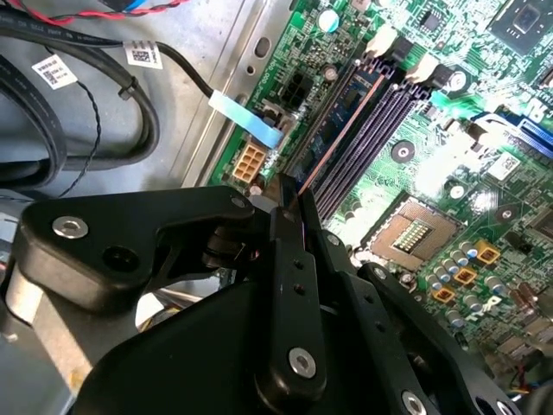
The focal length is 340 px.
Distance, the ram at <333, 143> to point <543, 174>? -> 11.6 centimeters
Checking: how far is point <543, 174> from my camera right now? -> 17.9 centimeters
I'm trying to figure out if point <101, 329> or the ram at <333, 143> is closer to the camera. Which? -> point <101, 329>
